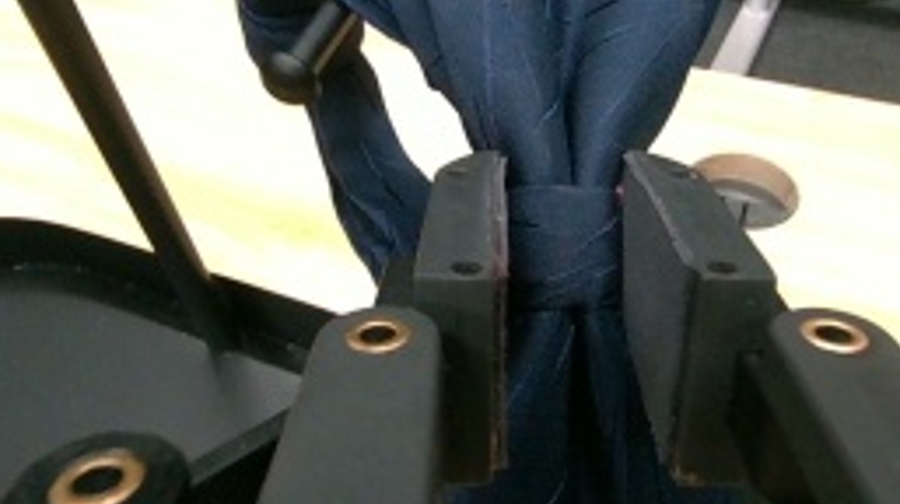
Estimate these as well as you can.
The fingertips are 5.9 in off the work surface.
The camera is 9.2 in above the work surface.
